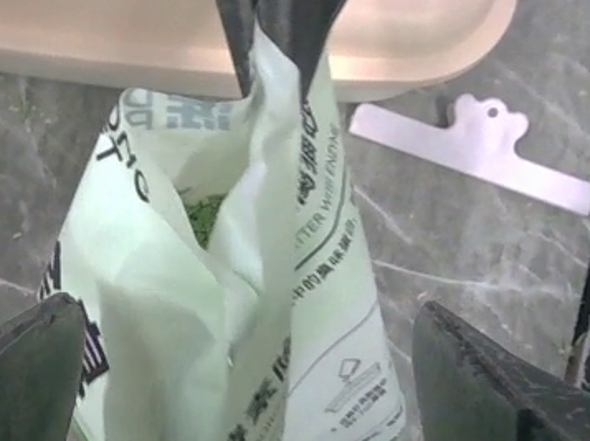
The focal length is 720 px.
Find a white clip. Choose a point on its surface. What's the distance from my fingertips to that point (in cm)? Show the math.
Where the fingertips would meet: at (248, 313), depth ≈ 14.9 cm
White clip: at (471, 146), depth ≈ 41.3 cm
Forward = object depth − fingertip depth = 41.3 − 14.9 = 26.4 cm
Right of the fingertips ≈ 11.9 cm
Down from the fingertips ≈ -6.5 cm
Straight-line distance = √(forward² + right² + down²) = √(26.4² + 11.9² + (-6.5)²) = 29.7 cm
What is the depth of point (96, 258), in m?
0.155
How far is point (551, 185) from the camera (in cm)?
41.5
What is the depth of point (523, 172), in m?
0.414
